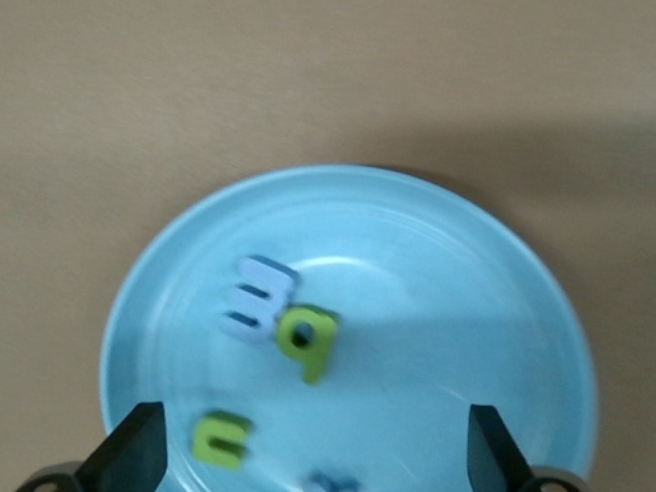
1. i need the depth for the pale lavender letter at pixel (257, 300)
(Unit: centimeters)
~22.0 centimeters
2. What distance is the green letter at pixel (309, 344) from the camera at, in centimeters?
~22.1 centimeters
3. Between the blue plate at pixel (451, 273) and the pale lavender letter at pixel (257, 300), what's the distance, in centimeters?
~8.2 centimeters
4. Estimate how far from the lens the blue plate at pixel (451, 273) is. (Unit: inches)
~8.3 inches
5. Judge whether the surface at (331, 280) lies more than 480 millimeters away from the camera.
no
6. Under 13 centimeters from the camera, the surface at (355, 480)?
no
